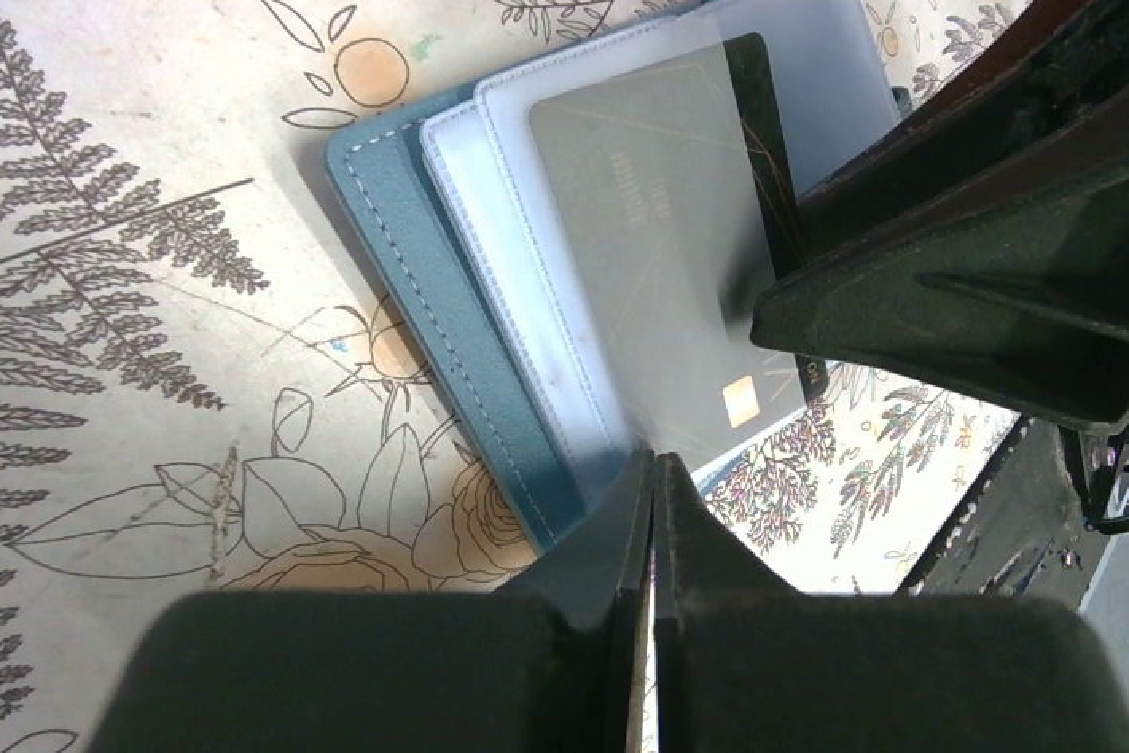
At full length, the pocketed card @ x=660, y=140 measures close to 8.6 cm.
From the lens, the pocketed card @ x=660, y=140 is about 13.4 cm away.
